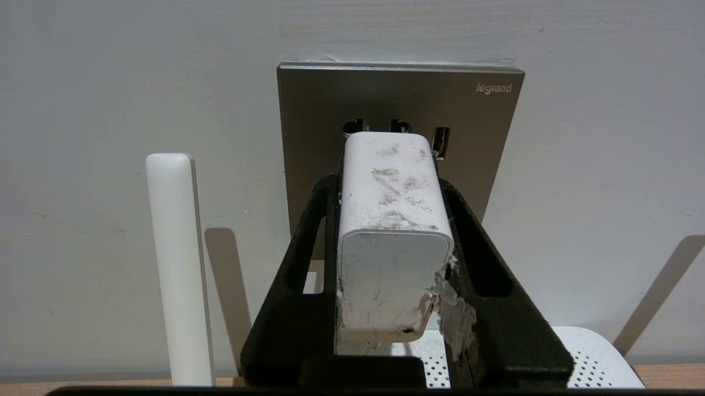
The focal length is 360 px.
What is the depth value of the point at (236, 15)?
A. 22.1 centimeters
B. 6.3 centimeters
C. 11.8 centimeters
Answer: C.
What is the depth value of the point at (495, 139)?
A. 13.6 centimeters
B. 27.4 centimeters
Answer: A.
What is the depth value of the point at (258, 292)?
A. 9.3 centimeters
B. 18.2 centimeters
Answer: B.
